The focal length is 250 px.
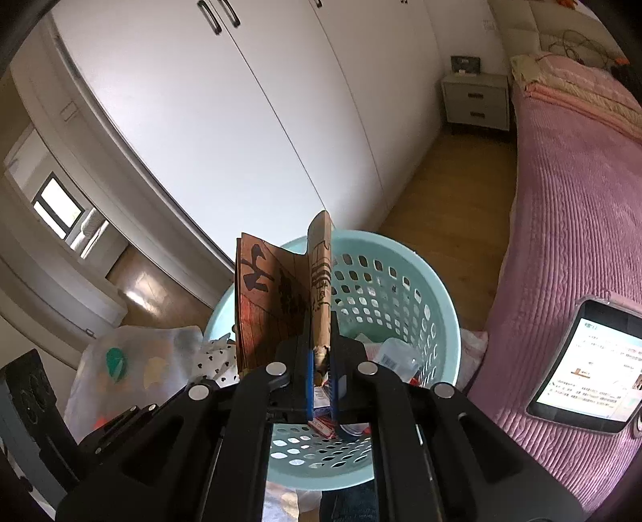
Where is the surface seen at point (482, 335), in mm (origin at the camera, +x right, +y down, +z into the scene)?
(295, 138, 368)

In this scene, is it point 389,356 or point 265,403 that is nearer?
point 265,403

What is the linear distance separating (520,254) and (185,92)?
766 millimetres

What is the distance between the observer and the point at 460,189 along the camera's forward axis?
3.727ft

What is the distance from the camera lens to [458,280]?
2.858 feet

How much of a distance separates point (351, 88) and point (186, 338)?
0.929m

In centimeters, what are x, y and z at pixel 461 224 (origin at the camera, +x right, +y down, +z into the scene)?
(65.5, -16.6, 101.2)

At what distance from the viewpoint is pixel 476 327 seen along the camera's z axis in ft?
2.401

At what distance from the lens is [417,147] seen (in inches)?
50.52

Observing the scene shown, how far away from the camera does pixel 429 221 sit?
1.096 metres

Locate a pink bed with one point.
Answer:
(570,225)

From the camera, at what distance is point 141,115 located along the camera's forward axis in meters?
0.326

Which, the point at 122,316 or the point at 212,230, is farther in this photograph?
the point at 122,316

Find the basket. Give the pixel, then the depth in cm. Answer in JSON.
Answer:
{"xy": [401, 281], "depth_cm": 25.5}

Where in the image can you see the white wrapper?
(217,357)

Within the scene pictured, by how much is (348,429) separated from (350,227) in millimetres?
813

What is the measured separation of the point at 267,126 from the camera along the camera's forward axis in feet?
1.881

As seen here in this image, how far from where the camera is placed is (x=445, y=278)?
0.901 metres

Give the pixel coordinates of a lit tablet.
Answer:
(590, 370)

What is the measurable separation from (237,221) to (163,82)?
1.280 feet
